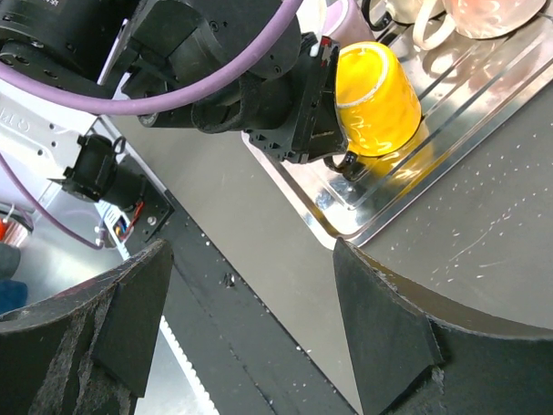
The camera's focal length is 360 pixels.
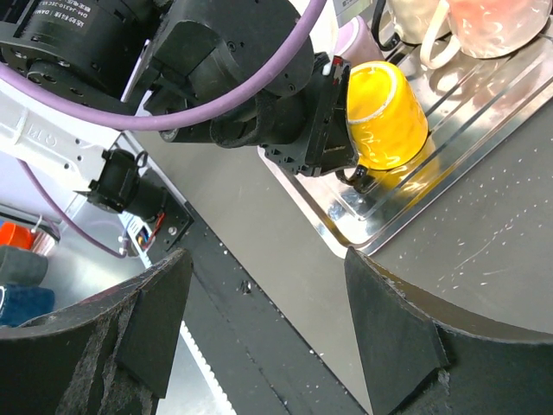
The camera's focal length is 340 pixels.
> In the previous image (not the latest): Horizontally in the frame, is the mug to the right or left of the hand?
right
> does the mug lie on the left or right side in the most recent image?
right
